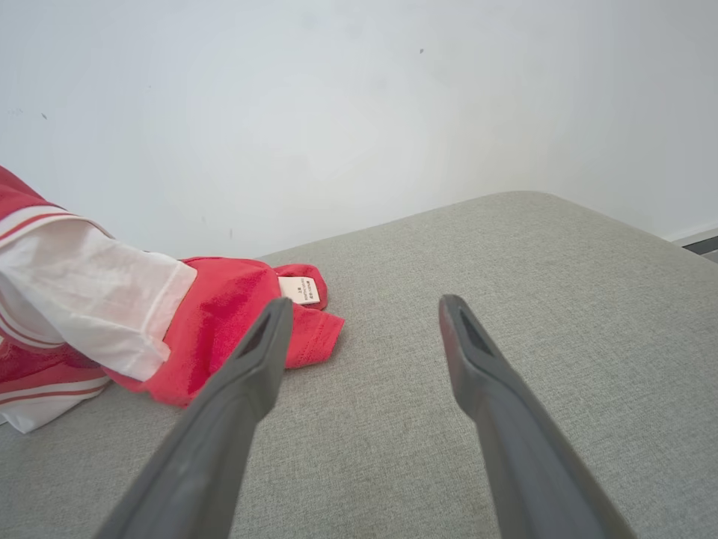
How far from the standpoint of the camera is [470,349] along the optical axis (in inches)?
3.38

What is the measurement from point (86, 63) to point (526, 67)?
67.1 centimetres

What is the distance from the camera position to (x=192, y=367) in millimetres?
244

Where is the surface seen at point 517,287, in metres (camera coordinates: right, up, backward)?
(0.133, -0.015, -0.299)

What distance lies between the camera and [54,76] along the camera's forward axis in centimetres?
55.2

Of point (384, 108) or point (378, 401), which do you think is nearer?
point (378, 401)

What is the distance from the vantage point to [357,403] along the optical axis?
231mm

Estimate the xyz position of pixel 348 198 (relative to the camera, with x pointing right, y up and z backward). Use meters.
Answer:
(-0.017, 0.126, -0.668)

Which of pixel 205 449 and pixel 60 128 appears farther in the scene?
pixel 60 128

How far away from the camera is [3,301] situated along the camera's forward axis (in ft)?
0.727

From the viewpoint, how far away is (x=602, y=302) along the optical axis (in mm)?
264

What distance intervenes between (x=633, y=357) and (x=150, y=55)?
68.5 cm

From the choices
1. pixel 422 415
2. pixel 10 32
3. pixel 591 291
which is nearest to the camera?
pixel 422 415

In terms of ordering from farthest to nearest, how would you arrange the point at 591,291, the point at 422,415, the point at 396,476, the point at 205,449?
the point at 591,291, the point at 422,415, the point at 396,476, the point at 205,449

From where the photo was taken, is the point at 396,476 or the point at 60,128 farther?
the point at 60,128

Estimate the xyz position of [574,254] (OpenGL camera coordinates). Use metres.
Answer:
(0.201, 0.015, -0.332)

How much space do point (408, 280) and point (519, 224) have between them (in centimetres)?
16.0

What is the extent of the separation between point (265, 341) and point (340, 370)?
175 mm

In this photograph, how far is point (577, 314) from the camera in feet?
0.850

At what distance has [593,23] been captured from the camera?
0.595 meters

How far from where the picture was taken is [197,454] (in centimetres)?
6.2

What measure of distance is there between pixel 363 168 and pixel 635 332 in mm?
504
